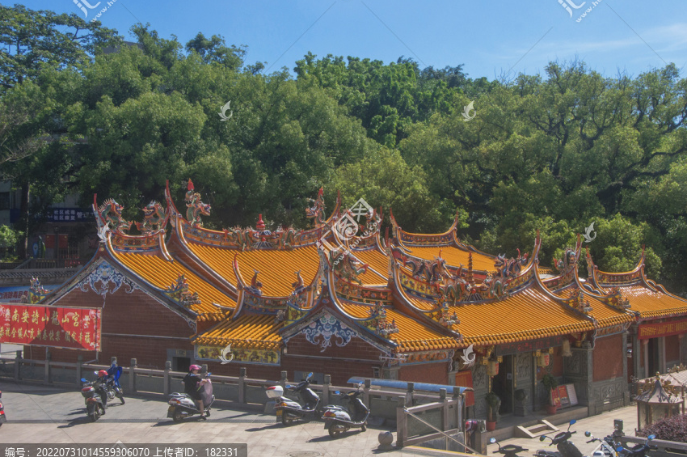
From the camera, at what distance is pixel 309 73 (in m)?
59.6

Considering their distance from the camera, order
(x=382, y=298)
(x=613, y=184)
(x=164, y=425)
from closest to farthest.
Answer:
(x=164, y=425), (x=382, y=298), (x=613, y=184)

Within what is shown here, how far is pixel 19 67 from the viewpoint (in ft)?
144

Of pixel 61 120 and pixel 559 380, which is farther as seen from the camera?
pixel 61 120

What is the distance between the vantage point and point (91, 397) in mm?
13678

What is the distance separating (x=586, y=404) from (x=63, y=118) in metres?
28.7

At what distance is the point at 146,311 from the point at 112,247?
7.29 ft

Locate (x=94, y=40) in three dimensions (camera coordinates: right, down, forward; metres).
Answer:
(-17.91, -13.47, 50.49)

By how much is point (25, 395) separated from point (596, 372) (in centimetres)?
1539

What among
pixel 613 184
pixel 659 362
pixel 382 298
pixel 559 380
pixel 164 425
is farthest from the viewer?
pixel 613 184

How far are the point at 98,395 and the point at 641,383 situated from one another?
1145cm

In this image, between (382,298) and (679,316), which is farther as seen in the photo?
(679,316)

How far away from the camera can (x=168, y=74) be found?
132ft

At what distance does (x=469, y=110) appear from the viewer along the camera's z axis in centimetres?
3614

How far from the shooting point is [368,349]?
14.6 meters

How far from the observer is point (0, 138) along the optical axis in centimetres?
3514

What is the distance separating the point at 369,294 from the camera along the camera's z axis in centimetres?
1602

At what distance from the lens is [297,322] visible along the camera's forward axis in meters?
15.6

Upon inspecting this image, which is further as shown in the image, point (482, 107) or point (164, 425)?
point (482, 107)

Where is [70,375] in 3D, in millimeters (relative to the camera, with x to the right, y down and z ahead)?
(-6859, 3699, 17643)

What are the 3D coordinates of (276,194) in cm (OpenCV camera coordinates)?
(-353, -178, 3666)

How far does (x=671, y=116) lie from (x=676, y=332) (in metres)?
13.3

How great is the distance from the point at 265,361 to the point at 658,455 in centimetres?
837
